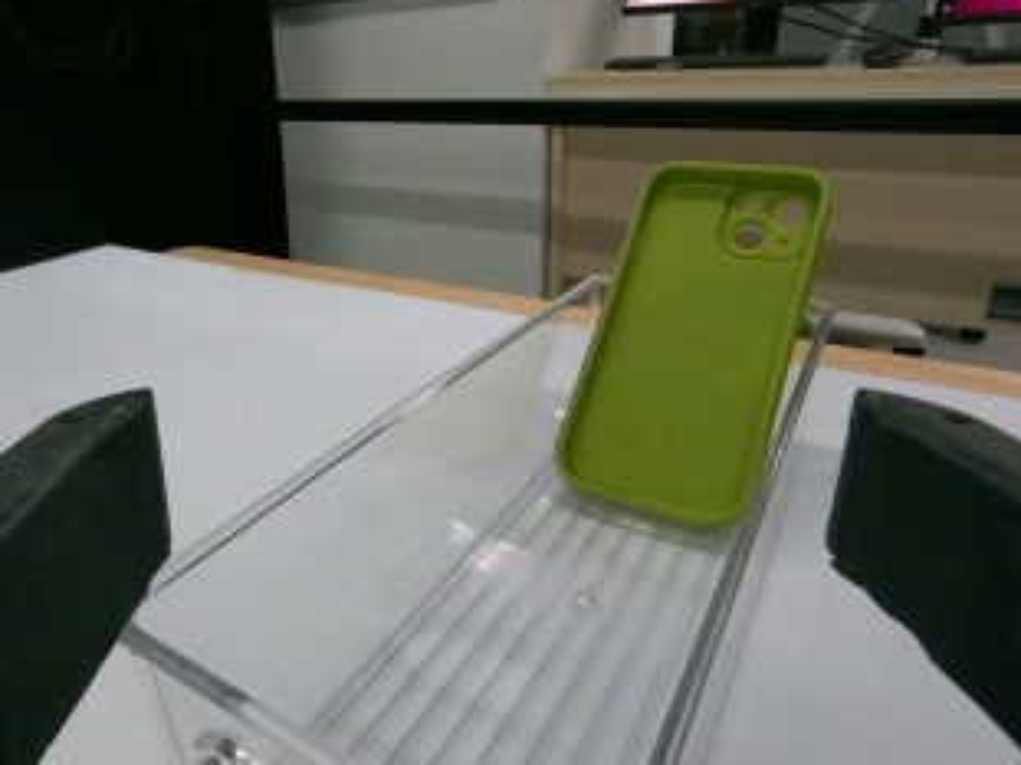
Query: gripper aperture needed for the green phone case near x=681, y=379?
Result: The breadth of the green phone case near x=681, y=379 is about 0.075 m.
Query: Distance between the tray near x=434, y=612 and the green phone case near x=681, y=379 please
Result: The vector from the tray near x=434, y=612 to the green phone case near x=681, y=379 has a length of 0.133 m.
